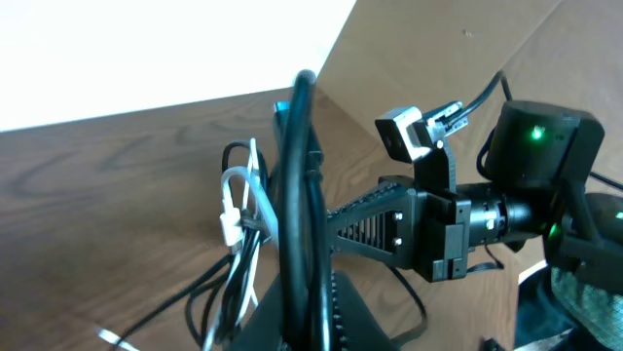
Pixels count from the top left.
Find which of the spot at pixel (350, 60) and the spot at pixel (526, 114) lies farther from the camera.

the spot at pixel (350, 60)

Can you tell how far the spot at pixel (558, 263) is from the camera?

about 24.3 centimeters

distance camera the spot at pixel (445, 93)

about 81.4 centimeters

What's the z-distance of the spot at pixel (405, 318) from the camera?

about 54.0 centimeters

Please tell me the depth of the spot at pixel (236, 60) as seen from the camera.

about 67.9 centimeters

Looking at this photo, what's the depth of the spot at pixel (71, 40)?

about 41.4 centimeters

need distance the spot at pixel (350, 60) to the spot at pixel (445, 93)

about 28.8 centimeters

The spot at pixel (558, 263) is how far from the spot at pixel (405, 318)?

about 34.7 centimeters

